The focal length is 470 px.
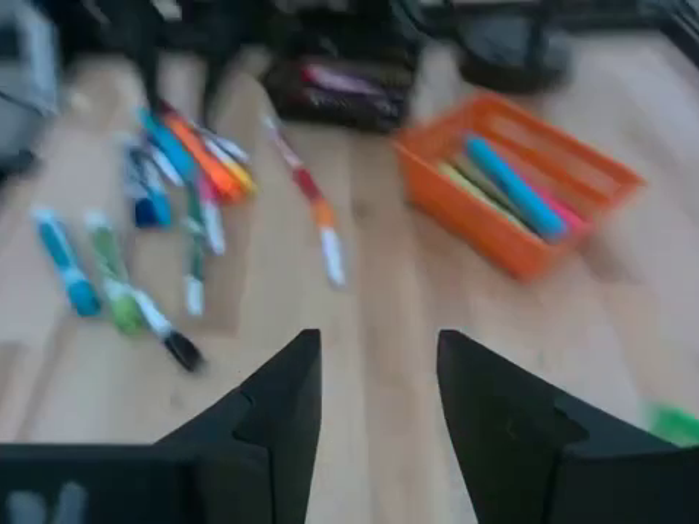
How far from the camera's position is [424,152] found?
40.0 cm

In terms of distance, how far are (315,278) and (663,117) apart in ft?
1.30

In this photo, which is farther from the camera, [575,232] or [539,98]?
[539,98]

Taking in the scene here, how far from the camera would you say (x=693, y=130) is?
469mm

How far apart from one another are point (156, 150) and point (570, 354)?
39.5cm

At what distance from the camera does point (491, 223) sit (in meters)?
0.34

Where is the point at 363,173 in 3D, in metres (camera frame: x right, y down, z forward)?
(0.012, -0.081, 0.436)

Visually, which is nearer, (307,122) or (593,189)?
(593,189)

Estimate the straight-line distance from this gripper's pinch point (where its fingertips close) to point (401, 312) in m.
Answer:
0.23

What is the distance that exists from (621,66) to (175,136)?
0.50 m

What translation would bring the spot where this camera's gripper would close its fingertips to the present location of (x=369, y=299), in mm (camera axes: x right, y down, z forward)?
(7, 8, 239)

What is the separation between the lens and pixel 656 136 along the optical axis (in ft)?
1.52

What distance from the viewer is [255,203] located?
0.41 m

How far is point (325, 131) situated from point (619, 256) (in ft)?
0.94

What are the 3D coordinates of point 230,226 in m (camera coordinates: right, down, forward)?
(-0.101, -0.030, 0.397)

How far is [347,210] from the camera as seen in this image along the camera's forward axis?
0.41 m

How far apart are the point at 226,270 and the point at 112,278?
0.08 m

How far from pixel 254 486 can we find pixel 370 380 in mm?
263

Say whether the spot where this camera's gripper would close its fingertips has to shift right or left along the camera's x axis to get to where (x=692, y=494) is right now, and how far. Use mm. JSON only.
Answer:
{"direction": "right", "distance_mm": 21}

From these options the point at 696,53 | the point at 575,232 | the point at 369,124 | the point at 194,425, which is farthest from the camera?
the point at 696,53

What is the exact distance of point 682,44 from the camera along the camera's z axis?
0.56 m

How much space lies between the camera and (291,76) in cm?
47.5

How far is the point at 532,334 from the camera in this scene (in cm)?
32.9

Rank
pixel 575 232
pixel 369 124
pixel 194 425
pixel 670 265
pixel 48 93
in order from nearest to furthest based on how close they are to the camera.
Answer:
pixel 194 425, pixel 575 232, pixel 670 265, pixel 369 124, pixel 48 93

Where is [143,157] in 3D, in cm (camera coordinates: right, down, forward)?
(-19.6, -9.9, 44.1)

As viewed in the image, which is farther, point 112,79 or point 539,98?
point 112,79

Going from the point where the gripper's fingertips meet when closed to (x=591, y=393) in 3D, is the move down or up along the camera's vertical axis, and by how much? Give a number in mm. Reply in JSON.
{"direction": "down", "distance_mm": 64}
